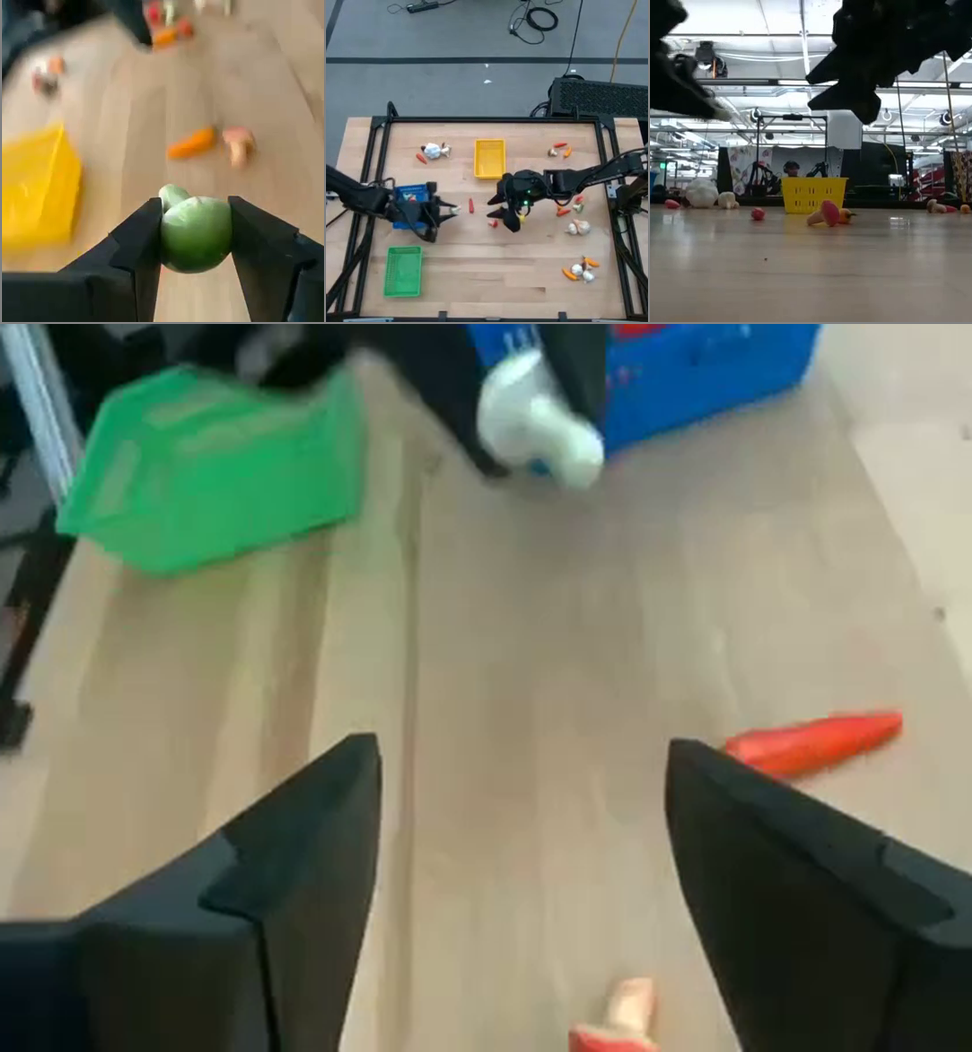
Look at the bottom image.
Input: Estimate the straight-line distance from the gripper tips to the orange carrot at (811, 744). Measure in millimeters. No need to be exact. Leave out the unit.
Output: 154
